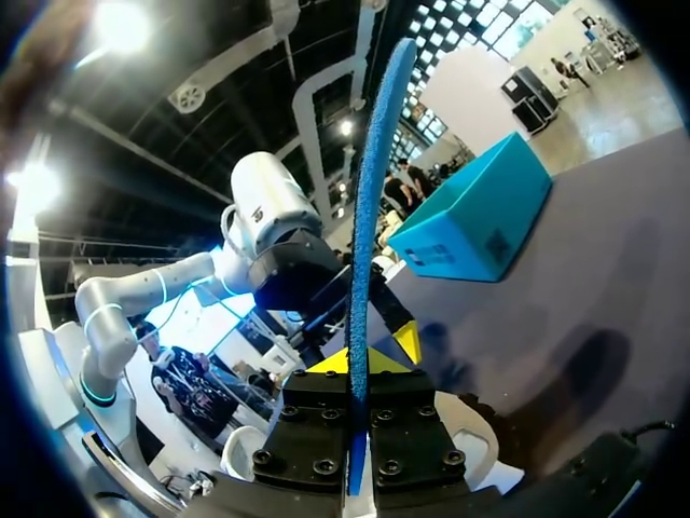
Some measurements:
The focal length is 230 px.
Relative to the camera, the surface at (x=225, y=167) sits at a depth of 4.7 m.
The surface at (x=184, y=150) has a depth from the camera of 3.4 m.
The camera sees the surface at (x=464, y=101) at a depth of 4.0 m.
